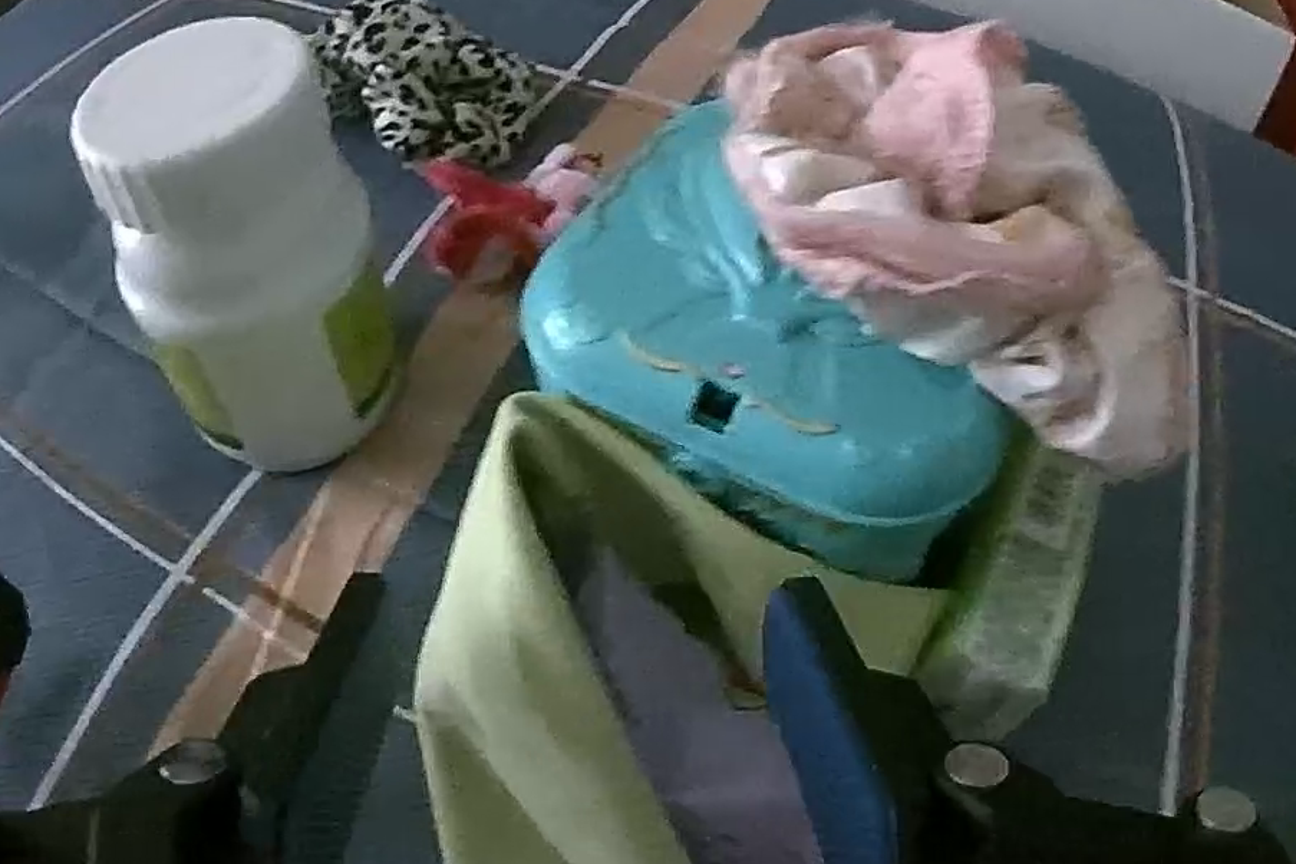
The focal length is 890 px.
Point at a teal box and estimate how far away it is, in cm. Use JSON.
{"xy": [745, 385], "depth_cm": 12.8}
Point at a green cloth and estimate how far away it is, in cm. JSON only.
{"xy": [533, 642], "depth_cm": 12.3}
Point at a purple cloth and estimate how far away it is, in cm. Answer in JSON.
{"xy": [734, 844], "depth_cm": 11.7}
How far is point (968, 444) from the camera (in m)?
0.121
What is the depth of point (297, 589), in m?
0.195
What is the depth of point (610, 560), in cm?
14.0
